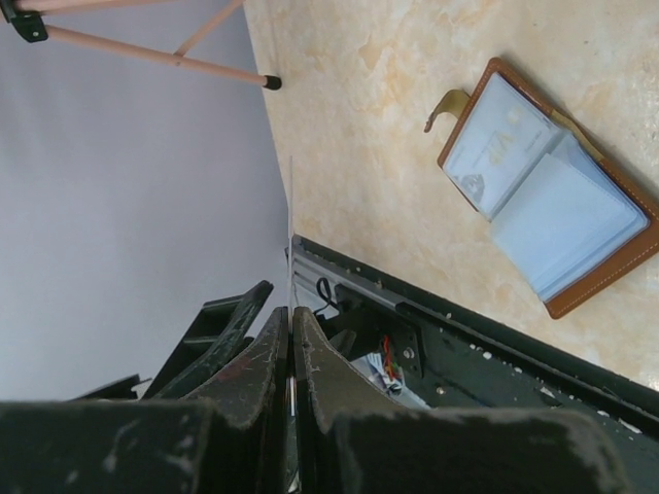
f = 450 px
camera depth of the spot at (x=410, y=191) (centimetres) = 44.7
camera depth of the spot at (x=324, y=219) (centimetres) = 65.4
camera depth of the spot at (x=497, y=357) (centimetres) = 40.8
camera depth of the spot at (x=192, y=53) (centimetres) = 69.8
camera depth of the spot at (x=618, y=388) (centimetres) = 31.1
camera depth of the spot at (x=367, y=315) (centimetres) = 57.6
